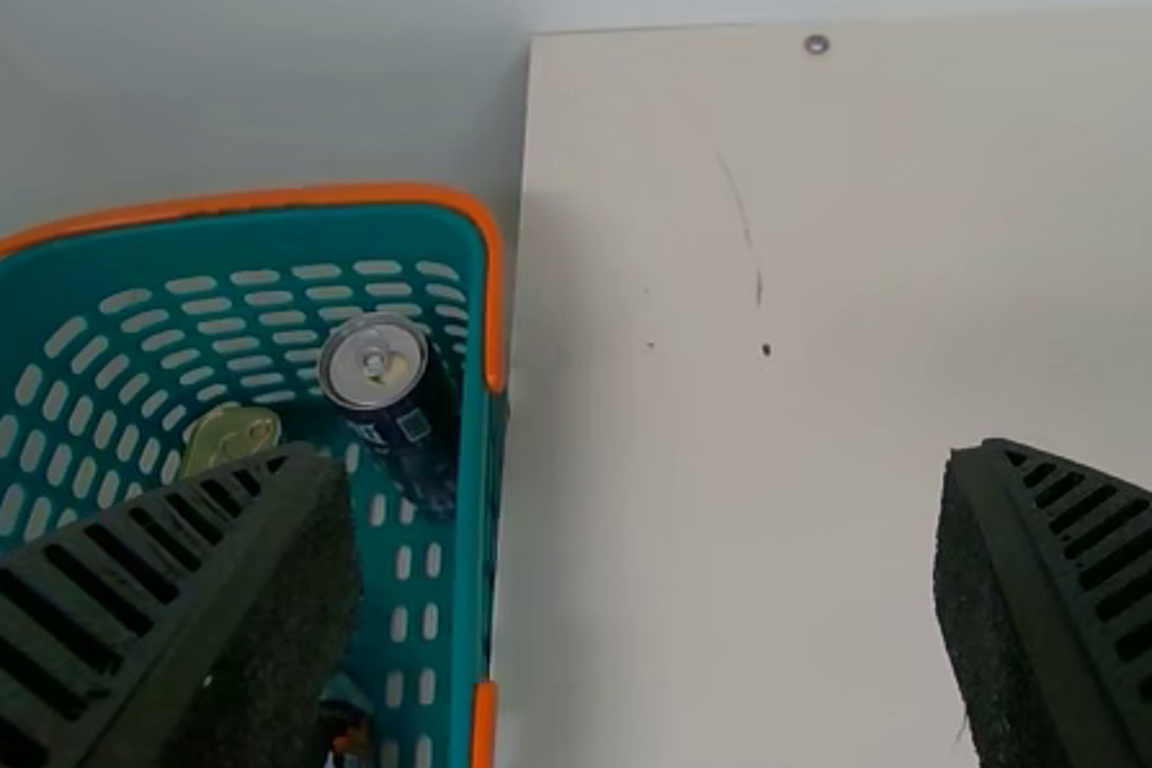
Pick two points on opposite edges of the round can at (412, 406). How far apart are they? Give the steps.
Real size: about 5.4 cm
Edges: (364, 445), (449, 377)
Size in pixels = sqrt((449 - 364)^2 + (445 - 377)^2) = 109 px
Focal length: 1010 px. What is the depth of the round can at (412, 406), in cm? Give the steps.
Distance = focal length * real size / size in pixels = 1010 * 5.4 / 109 = 50.0 cm
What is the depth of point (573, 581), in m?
0.452
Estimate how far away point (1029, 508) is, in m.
0.104
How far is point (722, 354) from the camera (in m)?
0.500
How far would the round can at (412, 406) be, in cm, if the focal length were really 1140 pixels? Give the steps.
Distance = focal length * real size / size in pixels = 1140 * 5.4 / 109 = 56.5 cm
